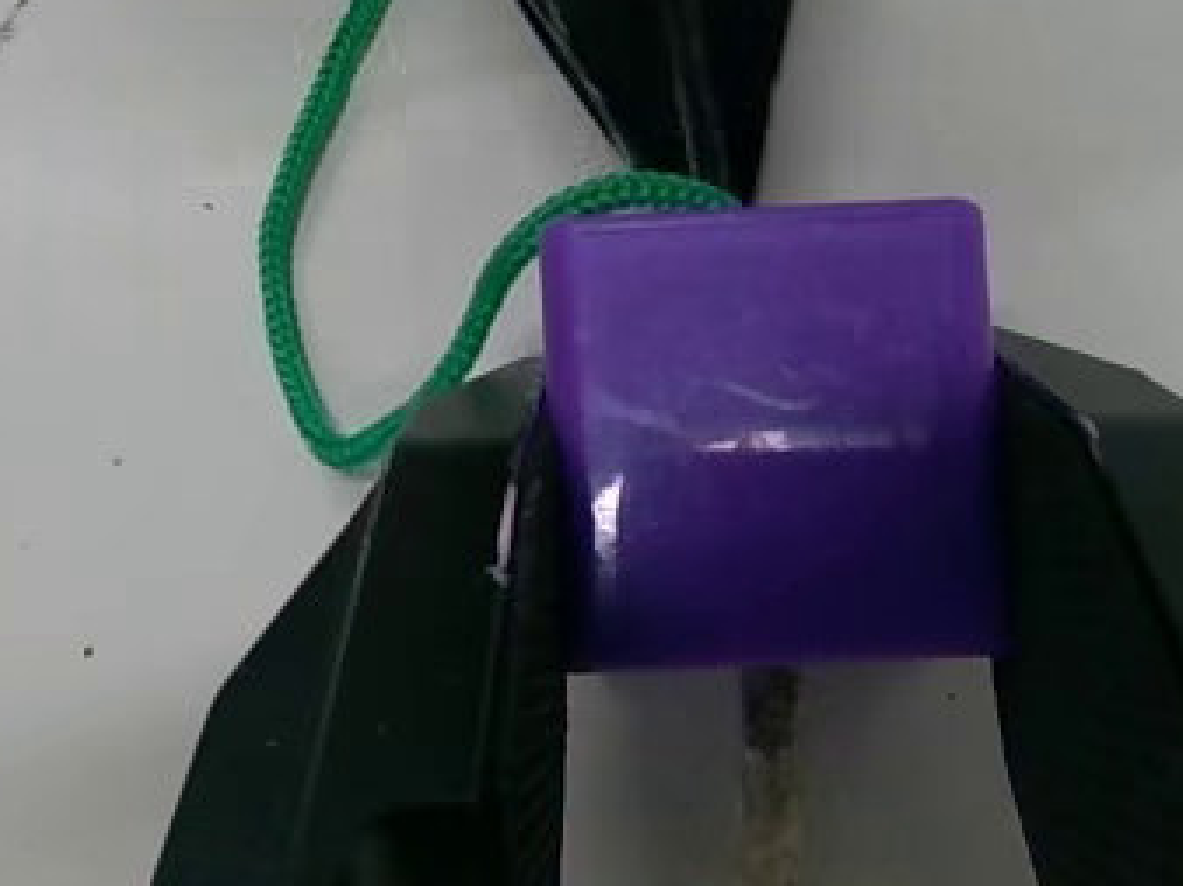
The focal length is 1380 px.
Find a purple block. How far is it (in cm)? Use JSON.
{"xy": [771, 418], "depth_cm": 8.3}
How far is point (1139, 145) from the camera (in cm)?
11.1
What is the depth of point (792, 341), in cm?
8.4
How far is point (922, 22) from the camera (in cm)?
11.5
